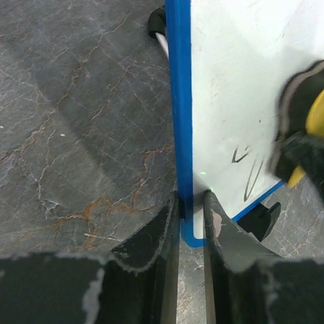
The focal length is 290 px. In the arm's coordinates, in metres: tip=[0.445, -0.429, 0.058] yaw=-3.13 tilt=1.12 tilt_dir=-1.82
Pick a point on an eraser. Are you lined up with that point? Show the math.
Eraser: pixel (317, 109)
Going straight down, the gripper lands at: (159, 202)
Error right in the image ≈ 0.041 m
Error up in the image ≈ 0.040 m
Image right, in the arm's axes = (cos(yaw), sin(yaw)) = (cos(-3.13), sin(-3.13)) = (-1.000, -0.012)
Image up, in the arm's axes = (-sin(yaw), cos(yaw)) = (0.012, -1.000)
Move = error right × image right + error up × image up = 0.041 × (-1.000, -0.012) + 0.040 × (0.012, -1.000) = (-0.041, -0.040) m
Target = tip + move = (0.445, -0.429) + (-0.041, -0.040) = (0.404, -0.469) m
Distance to move = √((-0.041)² + (-0.040)²) = 0.057 m
Lined up (within 0.02 m)? 0.057 ≥ 0.02, so no
